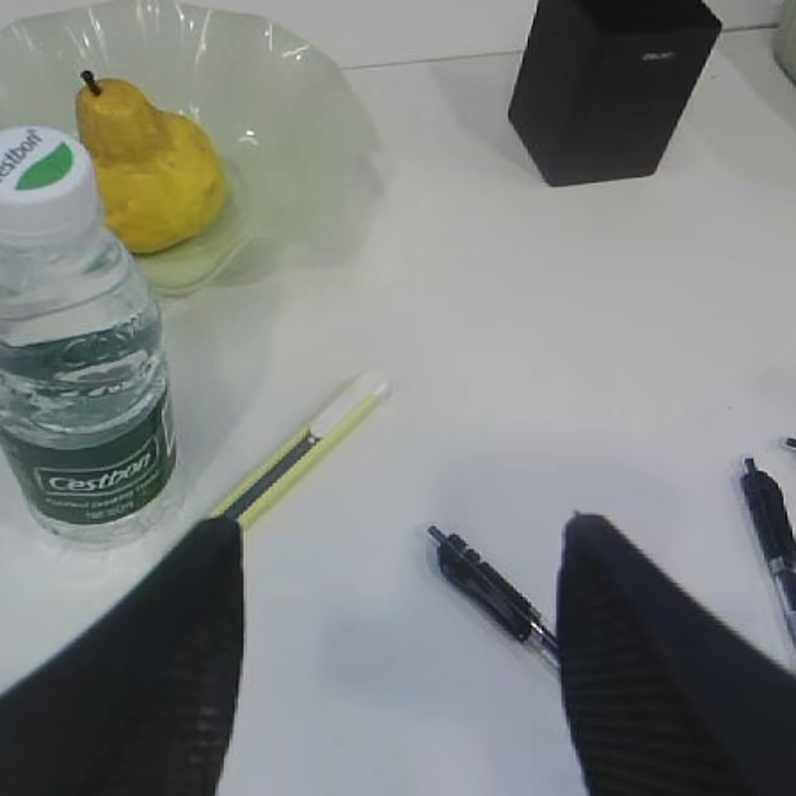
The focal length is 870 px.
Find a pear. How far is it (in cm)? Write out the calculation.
Location: (155, 166)
Edges: (128, 81), (181, 242)
Size in pixels = √((181 - 128)² + (242 - 81)²) = 169 px
Physical size ≈ 7.8 cm
Distance = focal length · physical size / size in pixels = 870 · 7.8 / 169 = 40.2 cm
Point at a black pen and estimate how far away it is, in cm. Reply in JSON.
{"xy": [491, 592], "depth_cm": 35.2}
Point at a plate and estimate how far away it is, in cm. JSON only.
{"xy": [297, 95], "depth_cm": 49.0}
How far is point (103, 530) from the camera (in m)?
0.33
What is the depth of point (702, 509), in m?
0.40
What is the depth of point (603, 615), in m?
0.10
